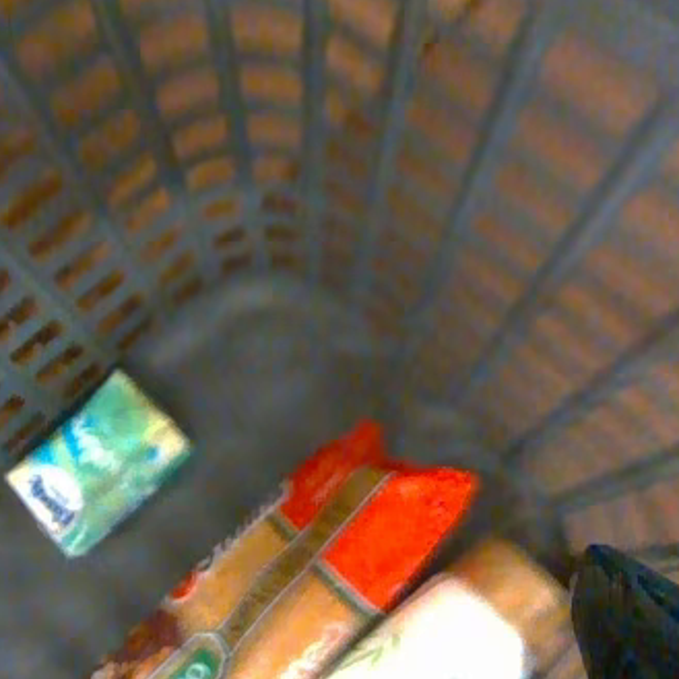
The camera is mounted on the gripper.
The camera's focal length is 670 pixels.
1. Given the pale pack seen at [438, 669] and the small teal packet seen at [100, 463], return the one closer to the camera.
Looks like the pale pack.
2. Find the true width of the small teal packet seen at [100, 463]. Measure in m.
0.080 m, roughly.
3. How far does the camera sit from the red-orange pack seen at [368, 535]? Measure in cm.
26.2 cm from the camera.
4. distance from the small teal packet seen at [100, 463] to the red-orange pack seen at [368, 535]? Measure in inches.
That's roughly 5.5 in.
